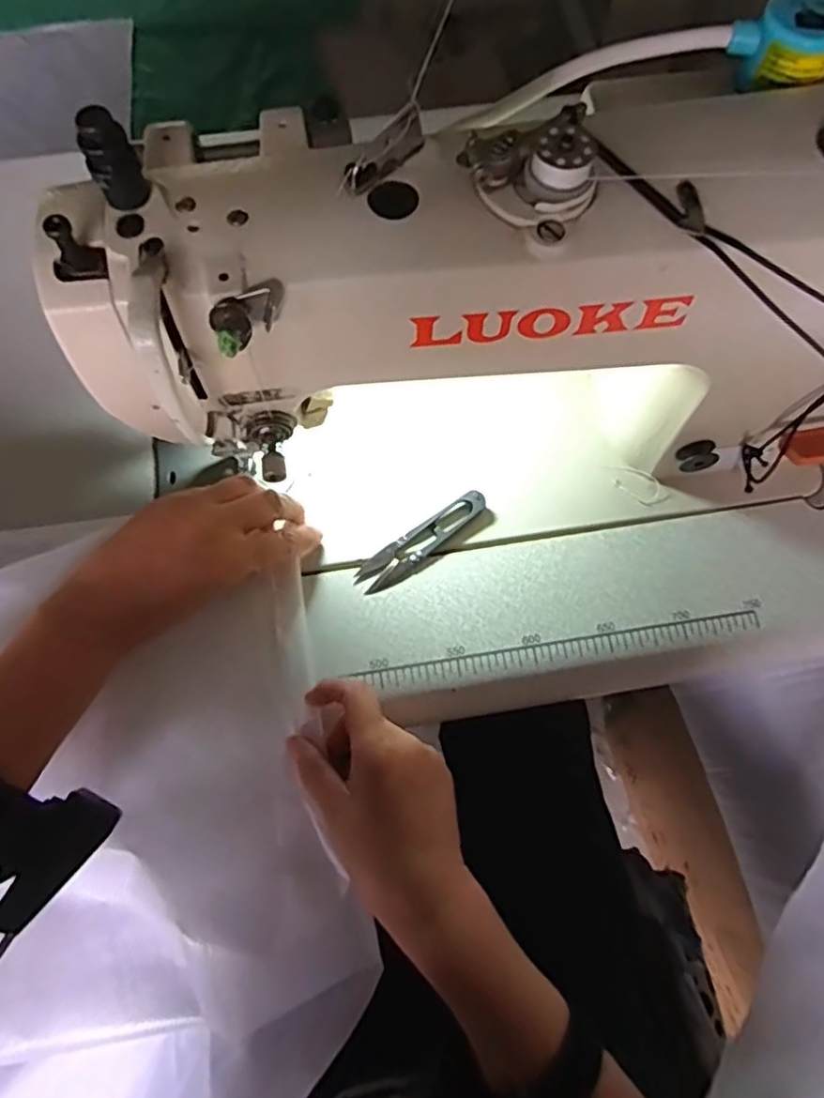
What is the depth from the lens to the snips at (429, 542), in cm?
45.4
